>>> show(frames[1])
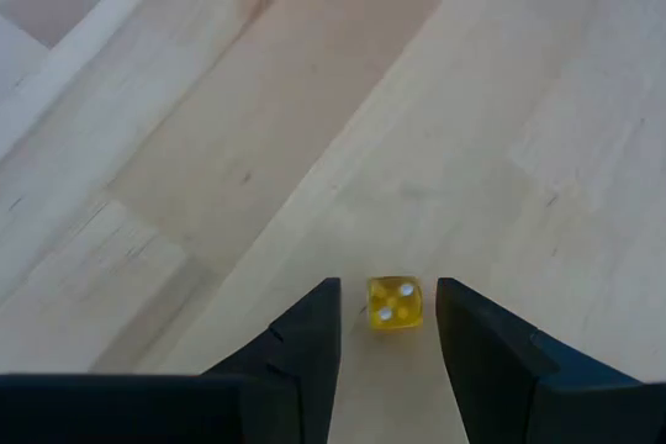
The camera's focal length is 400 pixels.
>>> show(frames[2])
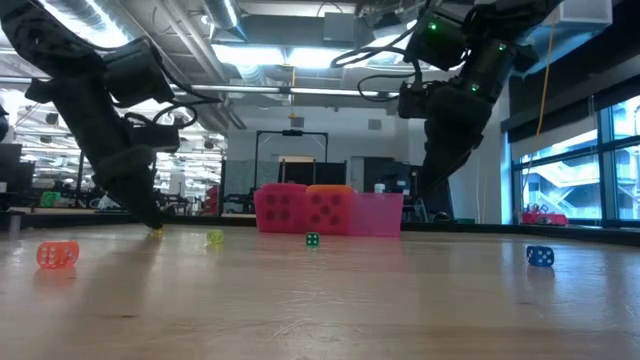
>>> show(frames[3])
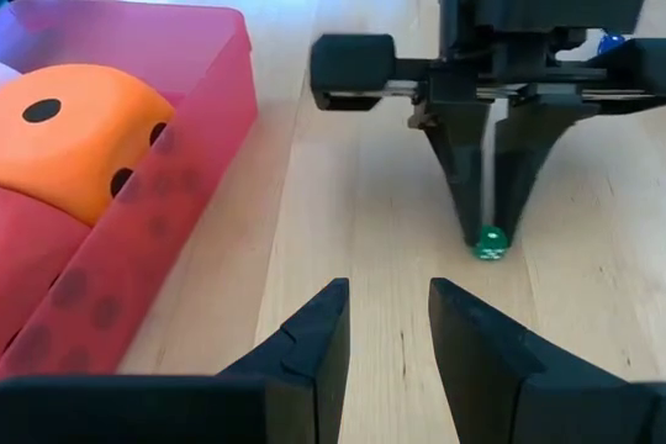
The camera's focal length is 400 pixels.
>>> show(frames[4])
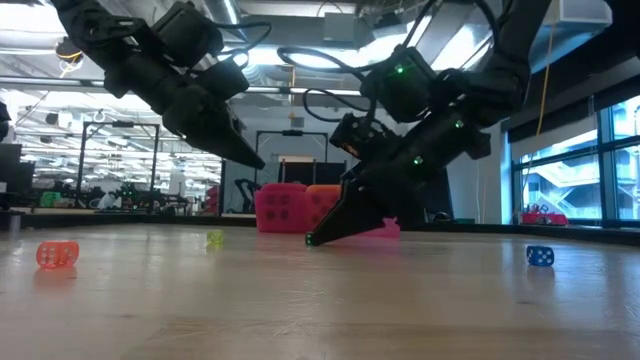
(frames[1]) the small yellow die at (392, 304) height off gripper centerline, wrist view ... down 0.4 centimetres
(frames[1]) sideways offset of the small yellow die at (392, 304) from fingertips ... right 0.3 centimetres
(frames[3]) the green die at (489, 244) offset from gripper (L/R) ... right 6.5 centimetres
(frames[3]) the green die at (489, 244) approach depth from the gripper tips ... 10.1 centimetres
